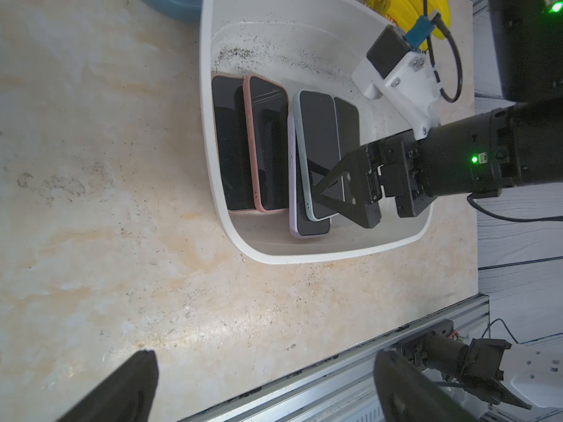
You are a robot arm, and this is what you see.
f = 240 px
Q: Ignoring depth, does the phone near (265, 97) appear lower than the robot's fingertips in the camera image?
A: no
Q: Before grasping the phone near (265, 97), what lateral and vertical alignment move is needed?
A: right: 1.1 cm / up: 8.2 cm
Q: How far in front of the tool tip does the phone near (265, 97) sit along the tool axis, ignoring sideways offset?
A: ~24.1 cm
